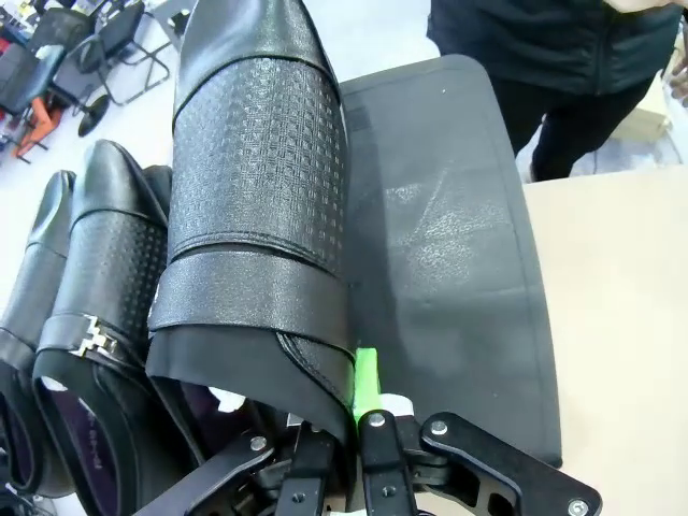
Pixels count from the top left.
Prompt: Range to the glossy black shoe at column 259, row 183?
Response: 4.6 in

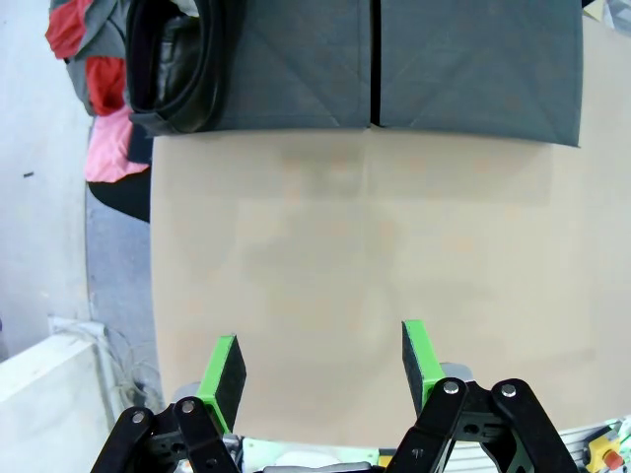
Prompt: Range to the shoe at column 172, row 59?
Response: 10.2 in

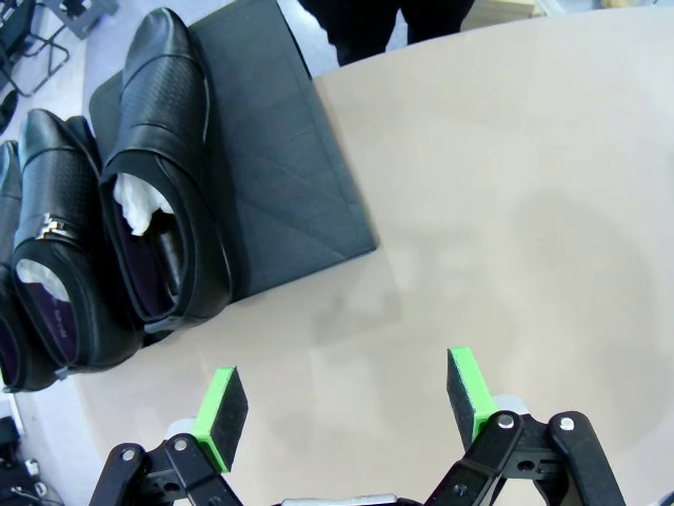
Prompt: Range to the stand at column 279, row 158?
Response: 11.8 in

